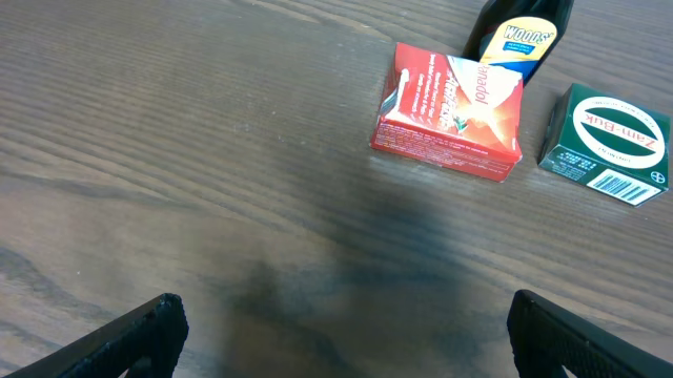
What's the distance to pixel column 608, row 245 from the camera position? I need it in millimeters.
The distance between the lens and pixel column 608, row 245 is 202 millimeters.

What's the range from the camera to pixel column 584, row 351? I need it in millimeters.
Looking through the camera, pixel column 584, row 351 is about 64 millimeters away.

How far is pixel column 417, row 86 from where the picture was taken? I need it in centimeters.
In camera coordinates, pixel column 417, row 86 has a depth of 20.6 centimeters.

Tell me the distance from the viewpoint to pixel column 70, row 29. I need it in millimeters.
The estimated depth of pixel column 70, row 29 from the camera is 258 millimeters.

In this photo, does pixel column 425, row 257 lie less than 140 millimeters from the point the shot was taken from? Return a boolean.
false

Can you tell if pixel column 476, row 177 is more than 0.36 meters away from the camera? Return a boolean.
false

